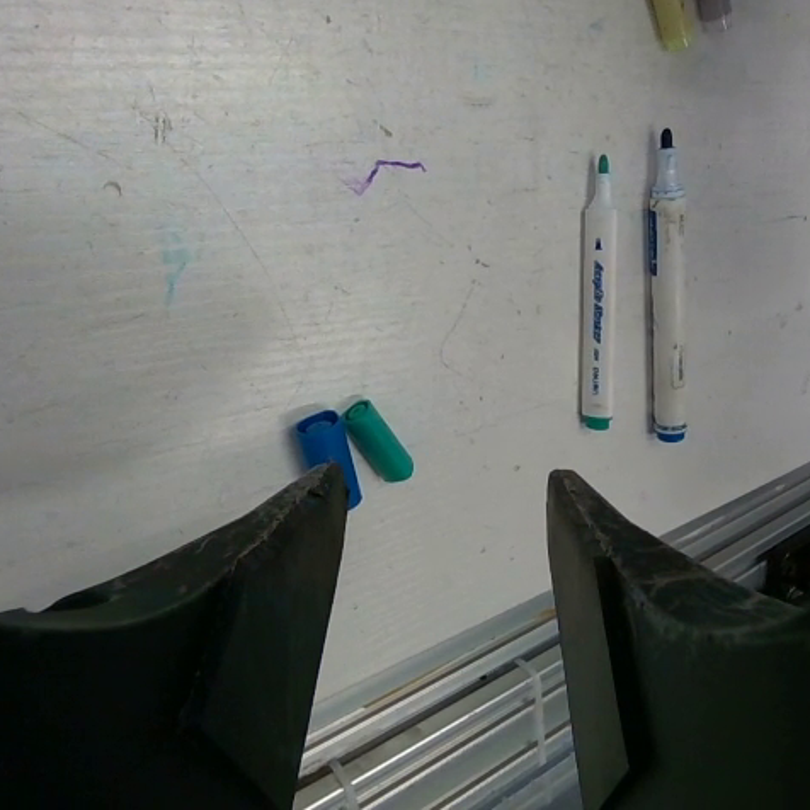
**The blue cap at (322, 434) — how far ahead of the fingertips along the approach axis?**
about 4.5 cm

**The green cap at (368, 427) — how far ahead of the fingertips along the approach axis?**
about 5.4 cm

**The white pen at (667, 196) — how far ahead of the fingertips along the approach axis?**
about 15.8 cm

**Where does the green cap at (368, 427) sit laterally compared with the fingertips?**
left 2.8 cm

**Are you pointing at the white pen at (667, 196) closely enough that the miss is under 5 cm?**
no

